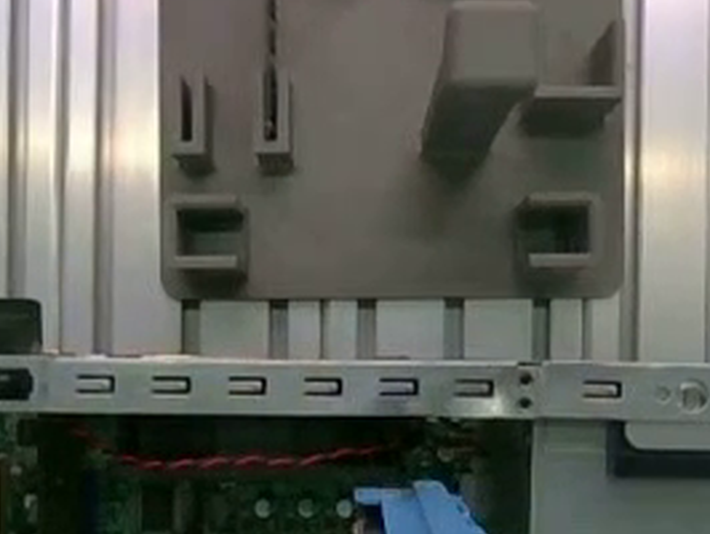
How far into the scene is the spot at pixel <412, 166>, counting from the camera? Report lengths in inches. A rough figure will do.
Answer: 19
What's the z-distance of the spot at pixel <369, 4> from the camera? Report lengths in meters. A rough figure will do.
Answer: 0.49
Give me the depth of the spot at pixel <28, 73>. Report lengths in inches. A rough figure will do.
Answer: 20
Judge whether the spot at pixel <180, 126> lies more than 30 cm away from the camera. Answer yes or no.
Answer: Yes.
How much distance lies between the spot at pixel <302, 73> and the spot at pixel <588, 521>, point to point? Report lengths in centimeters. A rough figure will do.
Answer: 25
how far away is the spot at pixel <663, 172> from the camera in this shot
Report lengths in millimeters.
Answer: 491
